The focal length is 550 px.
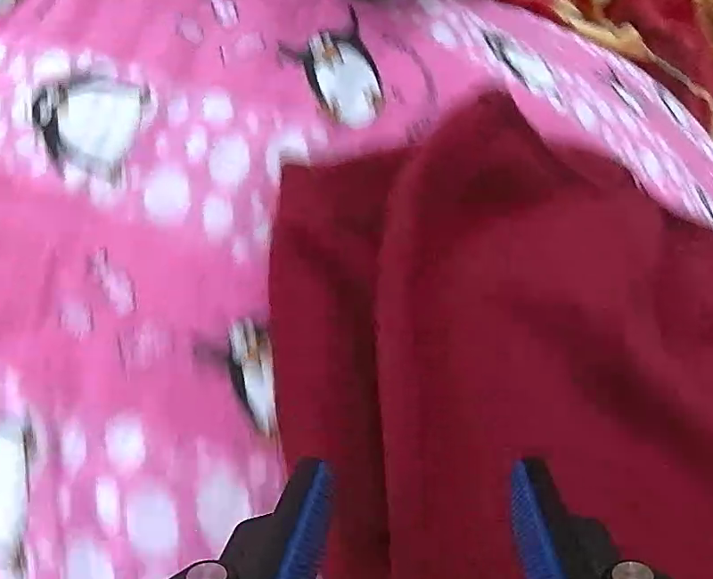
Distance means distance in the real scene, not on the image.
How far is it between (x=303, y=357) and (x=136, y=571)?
91mm

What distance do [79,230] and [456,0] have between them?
0.800ft

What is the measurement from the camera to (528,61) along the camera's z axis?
0.290 m

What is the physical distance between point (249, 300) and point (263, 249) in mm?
22

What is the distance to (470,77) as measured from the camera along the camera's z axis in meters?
0.255

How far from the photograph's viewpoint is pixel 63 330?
16.7 cm

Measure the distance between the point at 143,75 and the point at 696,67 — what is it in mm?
744

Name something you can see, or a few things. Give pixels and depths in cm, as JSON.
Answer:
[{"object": "pink penguin-print blanket", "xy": [6, 286], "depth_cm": 16.3}, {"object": "dark red garment", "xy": [569, 375], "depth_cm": 20.6}]

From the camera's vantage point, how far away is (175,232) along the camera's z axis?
200mm

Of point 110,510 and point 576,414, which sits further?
point 576,414

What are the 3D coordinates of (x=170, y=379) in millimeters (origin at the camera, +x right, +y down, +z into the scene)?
(-63, 29, 176)

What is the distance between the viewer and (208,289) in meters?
0.197

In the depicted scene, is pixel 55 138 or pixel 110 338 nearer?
pixel 110 338

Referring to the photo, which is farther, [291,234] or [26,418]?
[291,234]

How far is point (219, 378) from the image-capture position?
184 mm

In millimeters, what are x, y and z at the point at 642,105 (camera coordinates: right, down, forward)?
(214, -147, 365)

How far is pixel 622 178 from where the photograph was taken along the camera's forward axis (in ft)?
0.867

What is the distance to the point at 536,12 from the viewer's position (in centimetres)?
37.3
